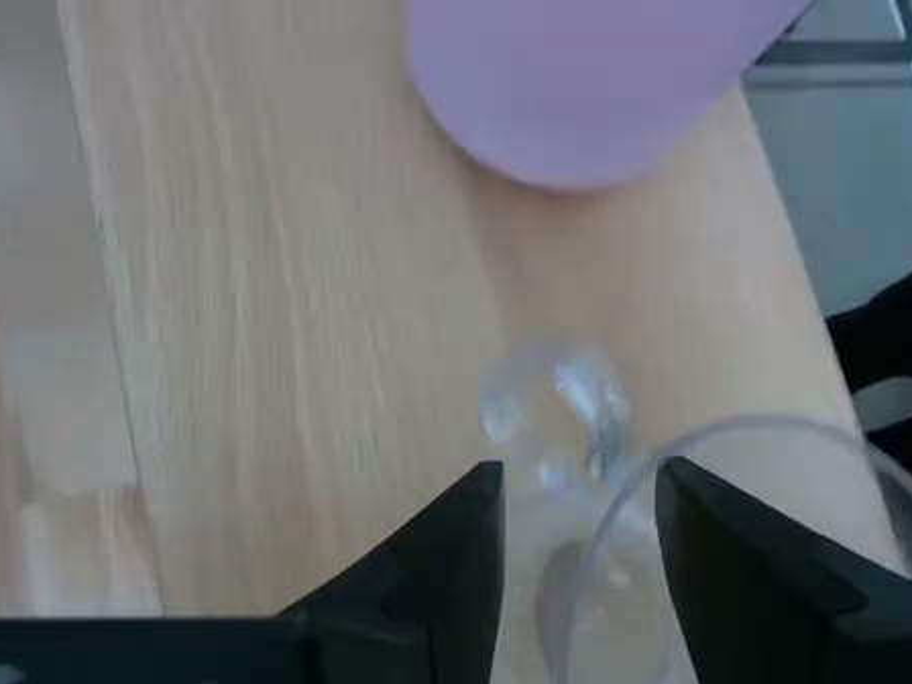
Query: How far must the fingertips go to be at the pink mug?
a. 5.1 centimetres
b. 8.5 centimetres
c. 3.1 centimetres
d. 14.0 centimetres
Result: b
